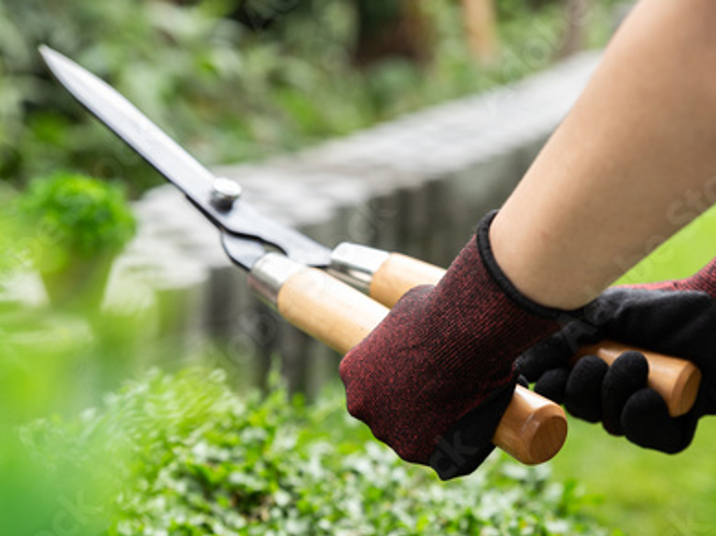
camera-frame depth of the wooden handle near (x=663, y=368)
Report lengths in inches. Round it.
31 inches
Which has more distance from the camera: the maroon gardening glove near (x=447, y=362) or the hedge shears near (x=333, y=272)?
the hedge shears
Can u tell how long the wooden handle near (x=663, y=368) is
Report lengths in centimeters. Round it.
20 centimeters
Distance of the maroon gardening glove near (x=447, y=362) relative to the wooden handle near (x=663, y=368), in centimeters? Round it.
15 centimeters
